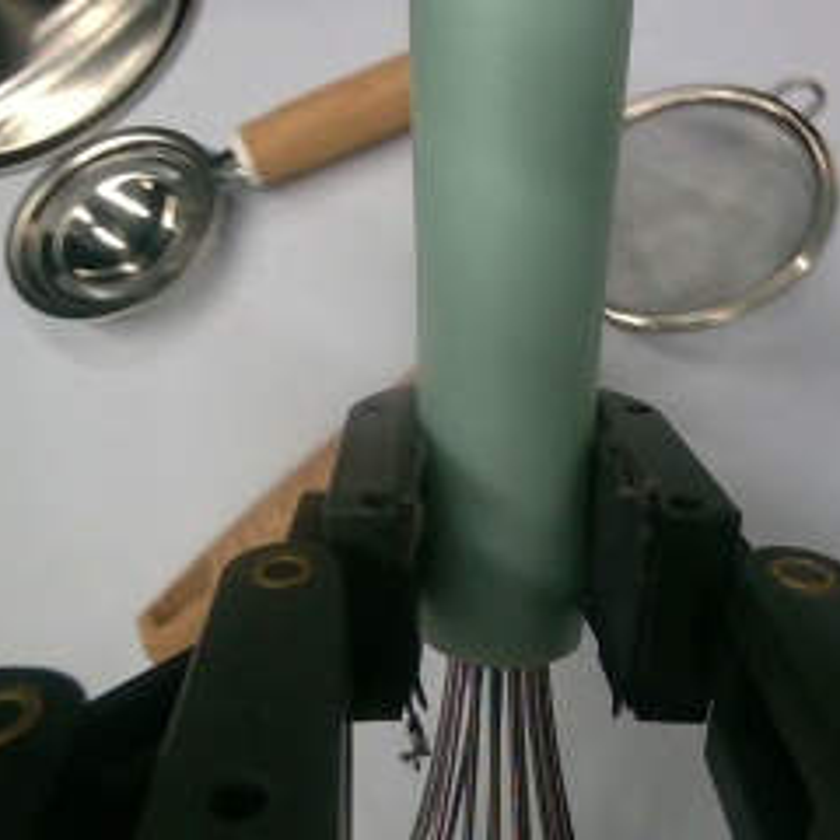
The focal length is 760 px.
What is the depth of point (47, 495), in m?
0.228
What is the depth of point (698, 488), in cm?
7.9
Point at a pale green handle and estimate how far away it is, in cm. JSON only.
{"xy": [519, 61], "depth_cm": 7.4}
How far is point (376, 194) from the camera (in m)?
0.238
